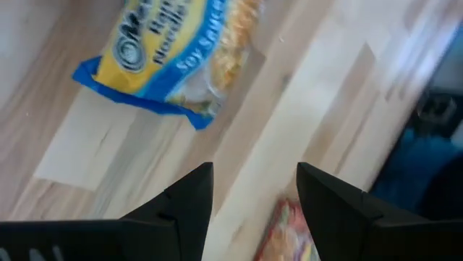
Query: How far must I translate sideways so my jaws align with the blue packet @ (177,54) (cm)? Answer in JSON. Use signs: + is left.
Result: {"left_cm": 4.7}
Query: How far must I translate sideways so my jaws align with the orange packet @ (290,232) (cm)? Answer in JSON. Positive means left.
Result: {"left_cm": -6.7}
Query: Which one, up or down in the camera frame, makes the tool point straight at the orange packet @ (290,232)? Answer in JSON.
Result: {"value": "down"}
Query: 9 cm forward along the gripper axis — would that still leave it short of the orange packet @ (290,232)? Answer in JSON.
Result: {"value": true}
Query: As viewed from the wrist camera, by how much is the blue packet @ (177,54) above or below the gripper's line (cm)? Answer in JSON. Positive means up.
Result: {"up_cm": 5.1}
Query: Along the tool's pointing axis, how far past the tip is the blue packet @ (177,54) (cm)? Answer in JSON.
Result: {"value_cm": 6.6}
